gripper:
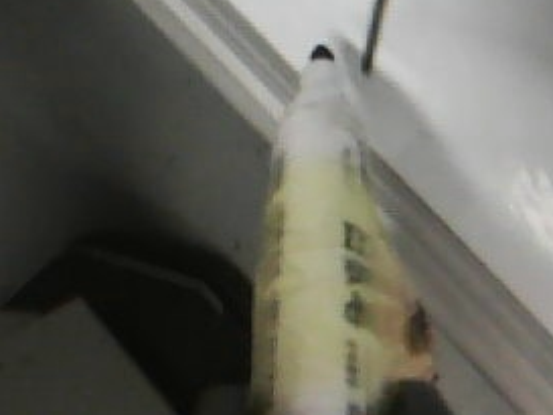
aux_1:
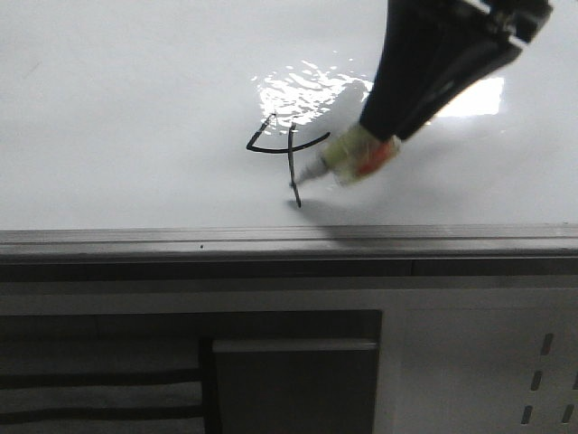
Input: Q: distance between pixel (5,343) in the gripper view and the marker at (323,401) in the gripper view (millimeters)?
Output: 725
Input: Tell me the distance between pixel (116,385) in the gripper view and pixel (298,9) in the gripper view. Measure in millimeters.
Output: 706
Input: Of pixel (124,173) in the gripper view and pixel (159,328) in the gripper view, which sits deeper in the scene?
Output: pixel (124,173) in the gripper view
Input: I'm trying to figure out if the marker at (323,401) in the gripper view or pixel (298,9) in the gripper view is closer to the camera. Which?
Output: marker at (323,401) in the gripper view
